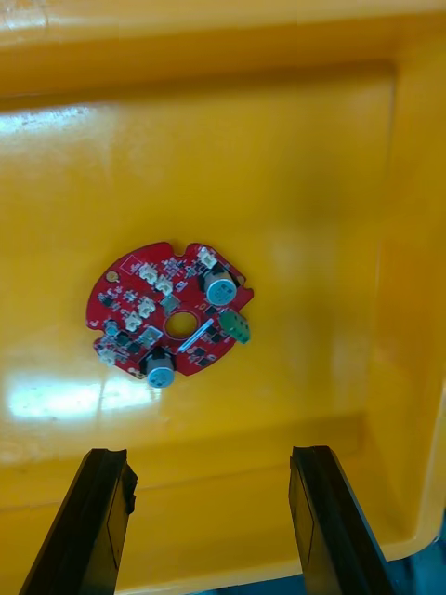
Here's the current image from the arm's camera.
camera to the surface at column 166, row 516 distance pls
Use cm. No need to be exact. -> 25cm
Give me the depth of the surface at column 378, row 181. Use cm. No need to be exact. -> 20cm
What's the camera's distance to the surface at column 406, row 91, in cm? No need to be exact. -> 18cm
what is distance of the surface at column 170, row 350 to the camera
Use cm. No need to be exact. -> 22cm
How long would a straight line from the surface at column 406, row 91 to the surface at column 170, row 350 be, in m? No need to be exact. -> 0.18m
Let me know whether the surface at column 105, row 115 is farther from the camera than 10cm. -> Yes
